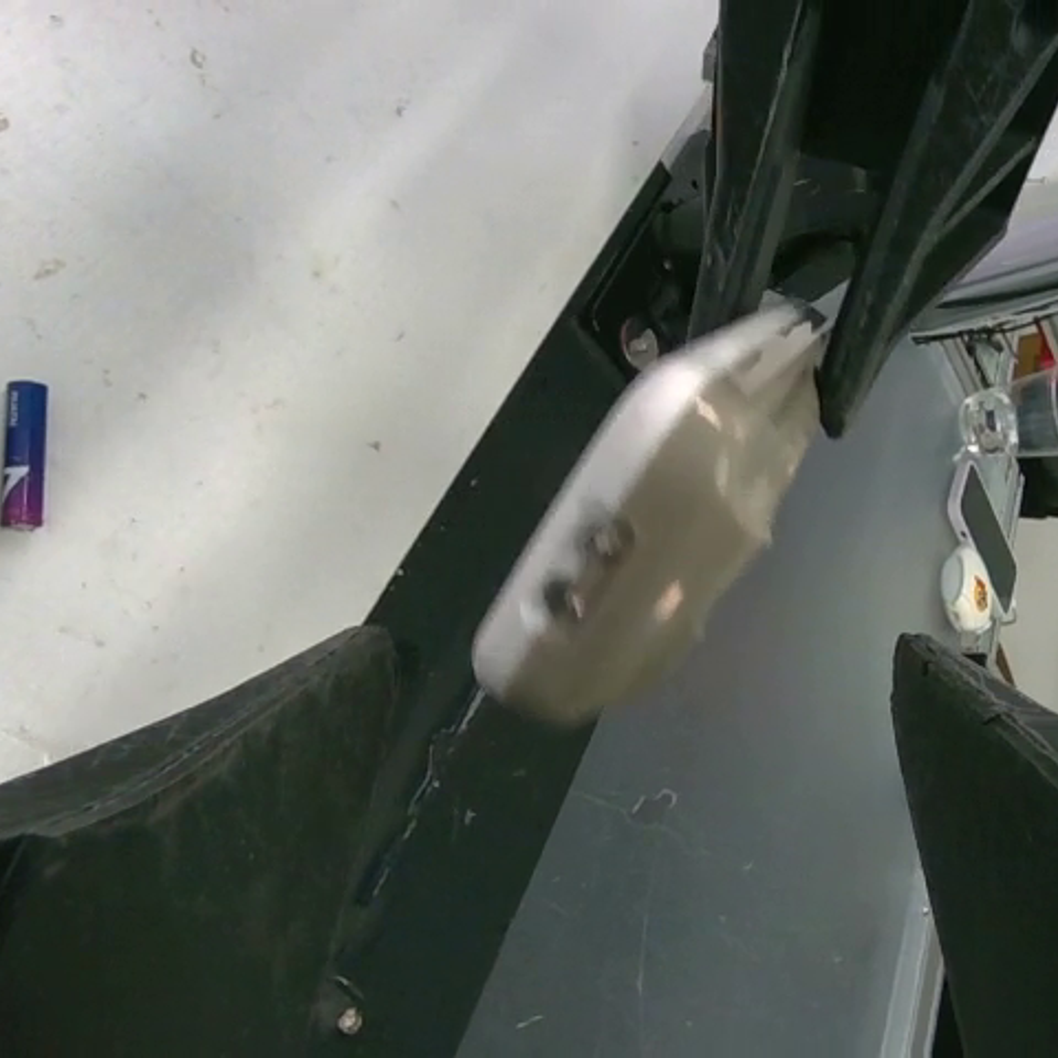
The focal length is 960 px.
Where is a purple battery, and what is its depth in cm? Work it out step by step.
Location: (27, 395)
Edges: (21, 527), (27, 382)
Size in pixels = √((27 − 21)² + (527 − 382)²) = 145 px
Real size ≈ 4.3 cm
Distance from the camera = focal length × real size / size in pixels = 960 × 4.3 / 145 = 28.5 cm
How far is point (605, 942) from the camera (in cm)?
45.3
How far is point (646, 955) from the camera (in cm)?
47.7
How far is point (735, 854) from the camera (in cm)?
54.8
